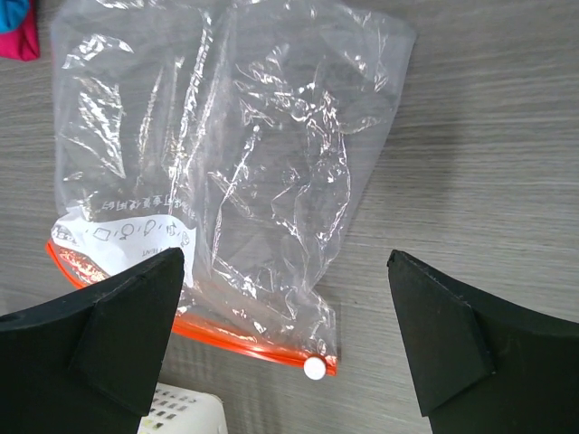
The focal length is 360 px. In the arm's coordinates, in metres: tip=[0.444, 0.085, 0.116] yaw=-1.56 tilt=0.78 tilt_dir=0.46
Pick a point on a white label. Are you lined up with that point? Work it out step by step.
White label: at (118, 244)
Going straight down, the gripper lands at: (341, 220)
Gap right in the picture ≈ -0.149 m
Gap up in the picture ≈ -0.021 m
Picture right, in the arm's axes = (cos(yaw), sin(yaw)) = (cos(-1.56), sin(-1.56)) = (0.011, -1.000)
Picture up, in the arm's axes = (-sin(yaw), cos(yaw)) = (1.000, 0.011)
Move = gap right × picture right + gap up × picture up = -0.149 × (0.011, -1.000) + (-0.021) × (1.000, 0.011) = (-0.023, 0.149) m
Target = tip + move = (0.444, 0.085) + (-0.023, 0.149) = (0.421, 0.234) m
Length of the move = √((-0.023)² + 0.149²) = 0.151 m
Lined up (within 0.02 m)? 0.151 ≥ 0.02, so no
